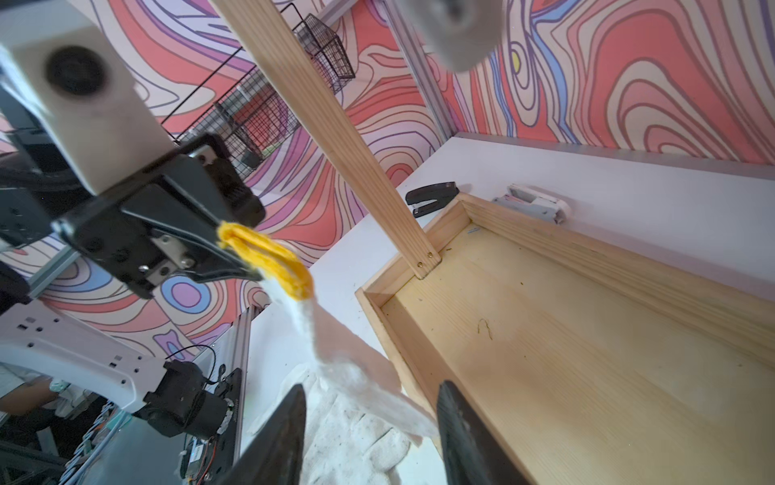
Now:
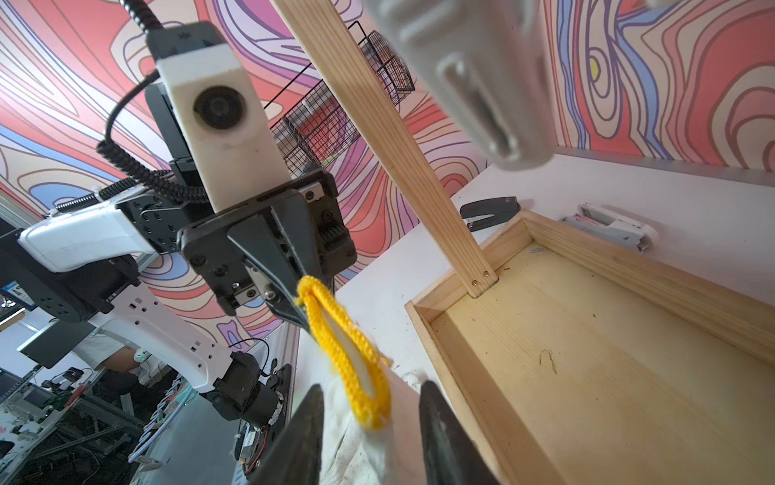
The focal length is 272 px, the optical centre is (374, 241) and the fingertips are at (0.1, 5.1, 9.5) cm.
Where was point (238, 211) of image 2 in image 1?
[125, 186]
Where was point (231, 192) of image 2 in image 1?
[110, 168]
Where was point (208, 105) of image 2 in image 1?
[60, 68]
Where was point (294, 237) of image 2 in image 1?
[199, 196]
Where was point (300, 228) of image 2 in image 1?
[204, 188]
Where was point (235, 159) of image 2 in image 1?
[106, 129]
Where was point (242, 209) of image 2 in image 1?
[129, 184]
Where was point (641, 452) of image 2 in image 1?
[559, 396]
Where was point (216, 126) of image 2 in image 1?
[76, 92]
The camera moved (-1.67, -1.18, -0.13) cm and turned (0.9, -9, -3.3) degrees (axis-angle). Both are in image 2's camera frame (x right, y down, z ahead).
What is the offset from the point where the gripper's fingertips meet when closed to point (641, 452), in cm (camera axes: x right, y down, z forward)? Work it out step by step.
In image 1: (559, 396)
Lens distortion: small
Without the rotation = (559, 396) rotated by (-0.9, 9, 3.3) degrees = (621, 436)
Disparity in x = 621 - 641 = -20 px
Pixels from centre = 621 - 374 = 247 px
Depth = (focal length * move right - pixels from centre * move ahead) / disparity = (272 * (-1.67) - 247 * (-0.13)) / (-20) = (-454.24 - (-32.11)) / (-20) = -422.13 / (-20) = 21.1 cm
Right of the camera ~ 20.8 cm
Down from the camera ~ 15.3 cm
From the fingertips = (right, down, depth) - fingertips = (20.8, 15.3, 21.1) - (0.1, 5.1, 9.5) = (20.7, 10.2, 11.6) cm
Would closing now pinch that exact spot? no
